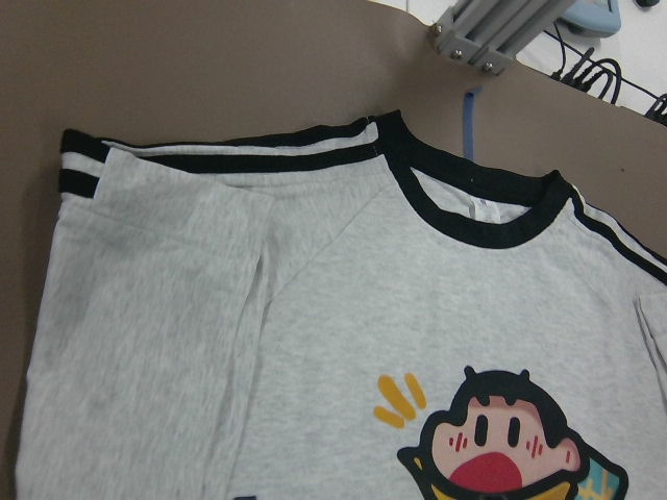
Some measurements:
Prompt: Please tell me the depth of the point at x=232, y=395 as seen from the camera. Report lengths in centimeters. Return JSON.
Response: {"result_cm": 26}

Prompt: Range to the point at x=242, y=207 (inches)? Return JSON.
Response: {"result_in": 12}

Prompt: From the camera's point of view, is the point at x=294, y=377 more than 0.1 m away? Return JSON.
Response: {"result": true}

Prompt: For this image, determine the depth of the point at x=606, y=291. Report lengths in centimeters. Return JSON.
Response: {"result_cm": 41}

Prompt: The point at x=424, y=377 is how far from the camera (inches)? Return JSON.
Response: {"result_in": 12}

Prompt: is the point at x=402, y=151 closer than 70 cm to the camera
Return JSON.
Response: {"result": true}

